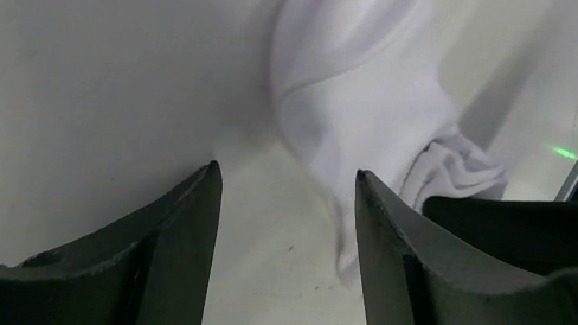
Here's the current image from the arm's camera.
Compute the distance from the fingertips to the white sock.
a) 5.1 cm
b) 8.1 cm
c) 20.7 cm
d) 12.9 cm
a)

